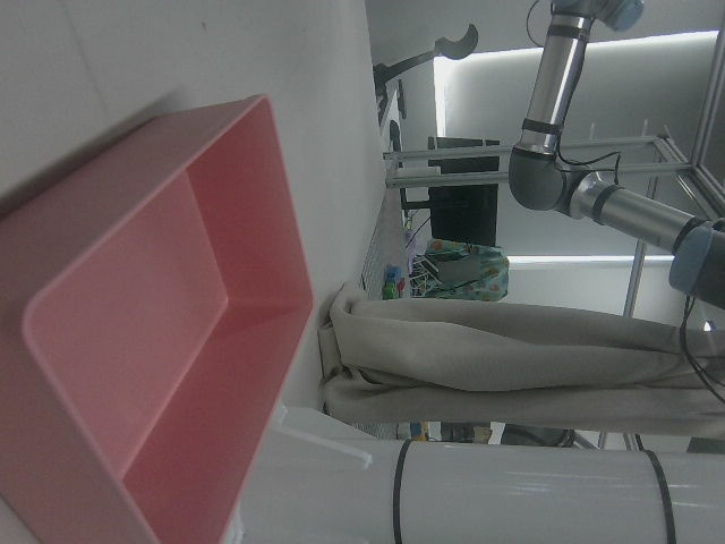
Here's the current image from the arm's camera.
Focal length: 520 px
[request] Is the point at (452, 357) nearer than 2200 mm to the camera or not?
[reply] Yes.
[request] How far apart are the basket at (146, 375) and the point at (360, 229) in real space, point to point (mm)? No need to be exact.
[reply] 912 mm.
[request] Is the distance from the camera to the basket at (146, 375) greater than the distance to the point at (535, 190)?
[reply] No.
